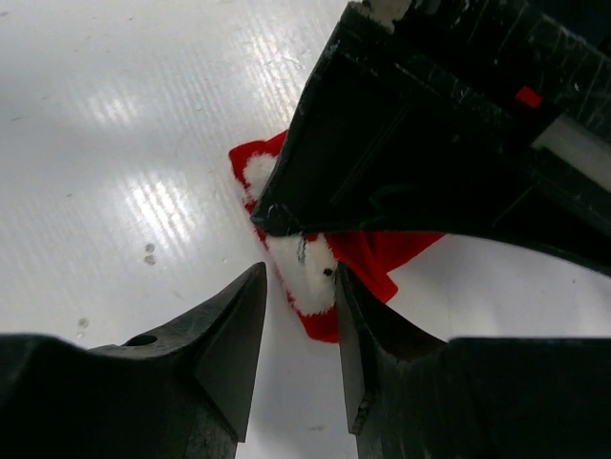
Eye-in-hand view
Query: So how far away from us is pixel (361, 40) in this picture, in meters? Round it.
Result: 0.09 m
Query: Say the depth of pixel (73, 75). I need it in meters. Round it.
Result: 0.16 m
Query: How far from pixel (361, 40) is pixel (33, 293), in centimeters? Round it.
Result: 16 cm
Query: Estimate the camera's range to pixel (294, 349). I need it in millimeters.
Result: 169 mm
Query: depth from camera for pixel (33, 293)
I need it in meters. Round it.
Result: 0.16 m
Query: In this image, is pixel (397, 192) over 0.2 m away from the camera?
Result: no
